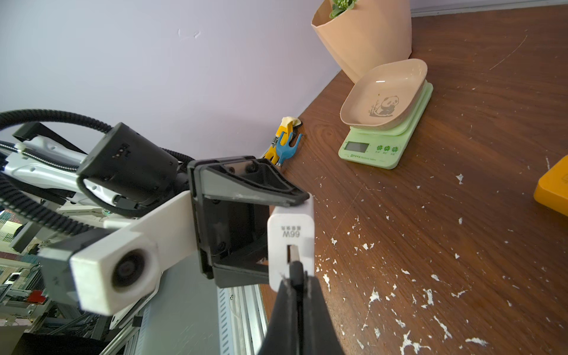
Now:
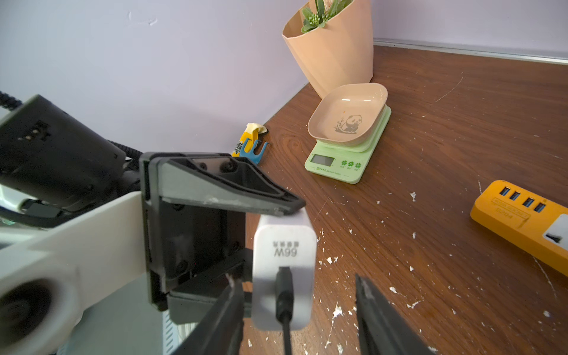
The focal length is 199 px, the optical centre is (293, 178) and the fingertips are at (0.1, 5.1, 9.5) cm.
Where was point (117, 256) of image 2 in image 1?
[178, 237]
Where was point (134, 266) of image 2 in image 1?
[189, 244]
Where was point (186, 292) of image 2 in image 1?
[225, 264]
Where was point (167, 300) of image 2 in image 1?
[212, 270]
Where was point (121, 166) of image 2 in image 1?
[175, 170]
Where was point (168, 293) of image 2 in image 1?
[213, 265]
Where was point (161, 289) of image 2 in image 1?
[208, 262]
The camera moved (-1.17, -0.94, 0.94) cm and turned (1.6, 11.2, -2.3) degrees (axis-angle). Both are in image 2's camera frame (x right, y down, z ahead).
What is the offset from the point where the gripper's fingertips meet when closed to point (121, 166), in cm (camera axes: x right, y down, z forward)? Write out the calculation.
Match in image 1: (175, 170)
Lens distortion: small
Corrected for the turn = (175, 170) rotated by (-1.6, -11.2, 2.3) degrees = (115, 168)
Parallax in x = 115 − 121 = -6 px, too small to triangulate
Estimated depth ≈ 15.8 cm
Right of the camera ≈ -13.8 cm
Down from the camera ≈ -0.9 cm
Offset = (right, down, depth) − fingertips = (-13.8, -0.9, 15.8) − (0.1, 5.1, 9.5) = (-13.9, -6.0, 6.3) cm
Between the fingers? no
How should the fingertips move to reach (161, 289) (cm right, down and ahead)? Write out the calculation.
Match in image 1: (208, 262)
Lens distortion: small, but non-square pixels can throw off triangulation
Estimated depth ≈ 12.9 cm
Right of the camera ≈ -8.6 cm
Down from the camera ≈ 6.7 cm
Offset = (right, down, depth) − fingertips = (-8.6, 6.7, 12.9) − (0.1, 5.1, 9.5) = (-8.7, 1.6, 3.4) cm
Between the fingers? no
